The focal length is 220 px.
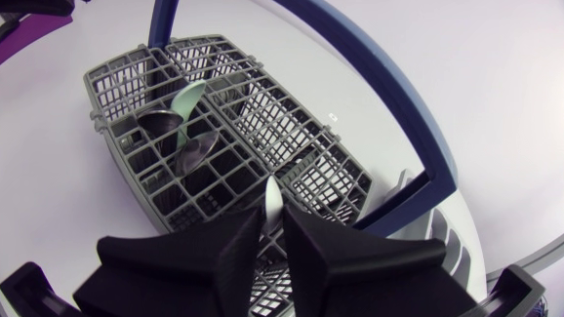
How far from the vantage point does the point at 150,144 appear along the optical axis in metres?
0.106

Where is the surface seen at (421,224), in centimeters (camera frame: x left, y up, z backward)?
(-22.8, -11.0, -30.1)

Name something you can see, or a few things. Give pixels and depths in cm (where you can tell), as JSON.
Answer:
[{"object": "pale green spoon", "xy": [188, 99], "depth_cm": 12.7}, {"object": "white utensil", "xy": [271, 191]}]

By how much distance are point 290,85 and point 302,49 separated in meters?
0.193

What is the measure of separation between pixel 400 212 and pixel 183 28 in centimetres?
49.7

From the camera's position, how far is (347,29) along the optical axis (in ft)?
0.192

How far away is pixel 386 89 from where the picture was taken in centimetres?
6.1

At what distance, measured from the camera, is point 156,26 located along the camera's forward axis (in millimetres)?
134

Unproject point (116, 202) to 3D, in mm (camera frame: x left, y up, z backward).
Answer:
(173, -48, -183)

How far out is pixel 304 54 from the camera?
20.32 inches

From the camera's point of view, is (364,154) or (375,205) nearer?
(375,205)

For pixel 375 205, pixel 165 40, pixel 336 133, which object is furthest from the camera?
pixel 336 133

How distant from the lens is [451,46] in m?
0.393

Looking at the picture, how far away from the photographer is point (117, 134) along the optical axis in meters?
0.103

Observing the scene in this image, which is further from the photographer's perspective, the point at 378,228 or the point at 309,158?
the point at 309,158

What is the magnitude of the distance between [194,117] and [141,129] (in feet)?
0.133

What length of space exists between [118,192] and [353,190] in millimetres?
231

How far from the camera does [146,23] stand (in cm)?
34.9
